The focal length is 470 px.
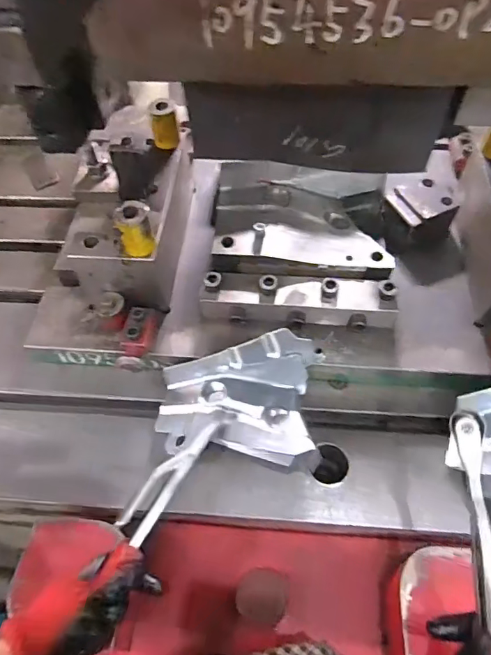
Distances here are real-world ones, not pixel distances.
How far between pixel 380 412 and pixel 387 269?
19.5 cm

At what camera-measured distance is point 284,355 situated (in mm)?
590

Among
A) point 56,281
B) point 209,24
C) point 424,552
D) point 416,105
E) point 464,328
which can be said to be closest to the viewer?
point 209,24

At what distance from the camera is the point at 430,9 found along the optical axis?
306mm

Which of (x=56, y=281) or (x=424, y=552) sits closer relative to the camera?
(x=424, y=552)

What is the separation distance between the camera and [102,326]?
2.100 feet

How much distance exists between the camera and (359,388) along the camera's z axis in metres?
0.653

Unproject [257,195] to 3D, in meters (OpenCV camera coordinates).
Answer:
(0.017, -0.182, 0.649)

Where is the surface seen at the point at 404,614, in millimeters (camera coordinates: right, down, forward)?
(160, 289, 474)

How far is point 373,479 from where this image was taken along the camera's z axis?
0.560 metres

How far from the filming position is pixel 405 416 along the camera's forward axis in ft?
2.082

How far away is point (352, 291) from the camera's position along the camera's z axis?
1.977 ft

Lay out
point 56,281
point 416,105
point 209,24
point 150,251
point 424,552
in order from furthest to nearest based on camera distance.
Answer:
1. point 56,281
2. point 150,251
3. point 424,552
4. point 416,105
5. point 209,24

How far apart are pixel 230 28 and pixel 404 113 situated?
18.0 centimetres

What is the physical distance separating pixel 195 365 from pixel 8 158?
616 millimetres

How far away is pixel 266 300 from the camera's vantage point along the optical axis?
2.026 feet

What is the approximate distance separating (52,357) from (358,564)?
474 mm

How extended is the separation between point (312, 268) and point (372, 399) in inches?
7.75

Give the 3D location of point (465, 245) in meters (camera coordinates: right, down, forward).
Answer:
(0.314, -0.117, 0.672)

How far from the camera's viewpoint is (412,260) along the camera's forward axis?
0.678 m

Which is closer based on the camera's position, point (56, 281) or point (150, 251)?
point (150, 251)

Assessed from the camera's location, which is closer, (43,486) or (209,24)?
(209,24)

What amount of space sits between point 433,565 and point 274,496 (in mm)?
185
